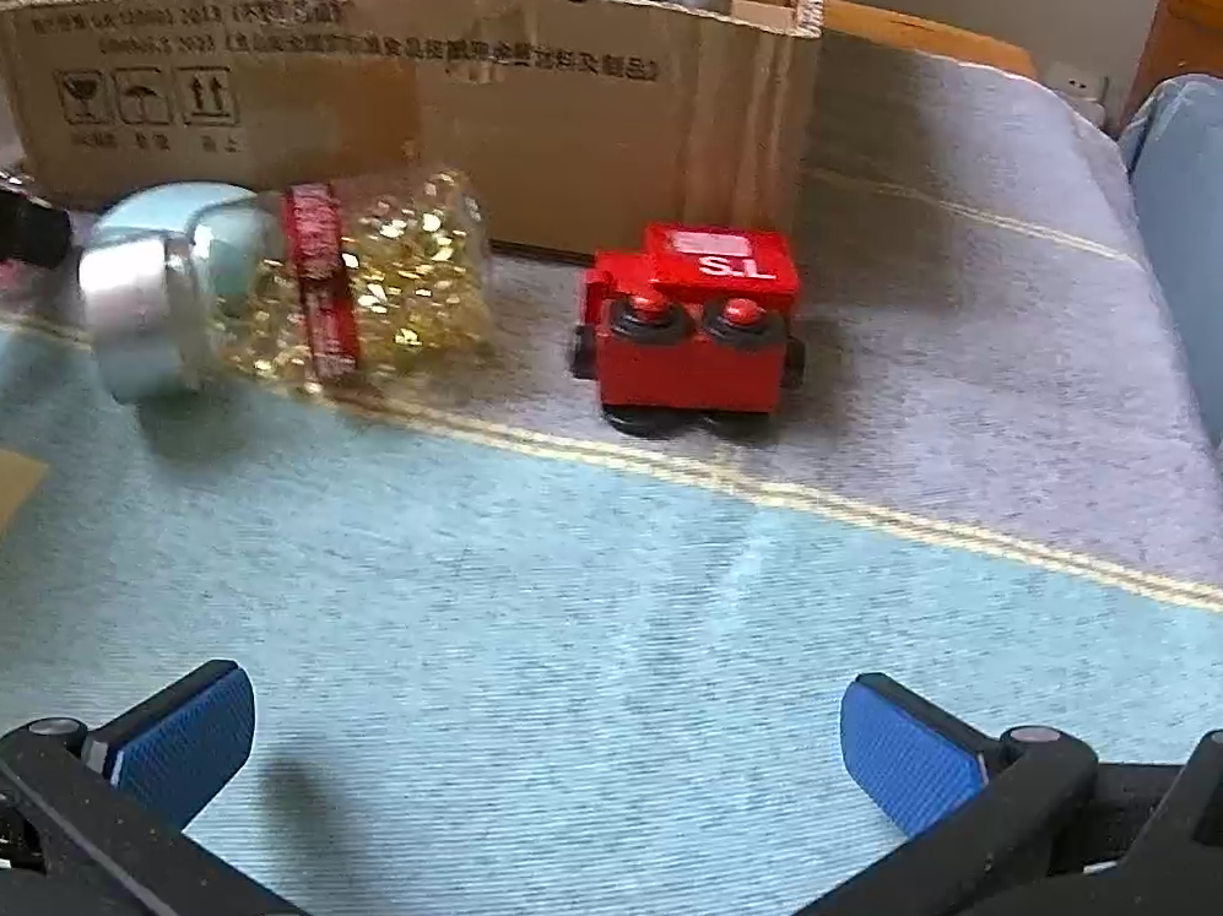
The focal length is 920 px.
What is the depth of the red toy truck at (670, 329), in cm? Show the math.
Physical span ≈ 4.8 cm
Endpoints: (575, 329), (789, 329)
Span in the image = 789 − 575 = 214 px
Distance = focal length × physical span / span in the image = 920 × 4.8 / 214 = 20.6 cm
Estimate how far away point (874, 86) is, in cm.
36.1
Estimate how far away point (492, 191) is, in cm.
24.0
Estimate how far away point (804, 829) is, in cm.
14.8
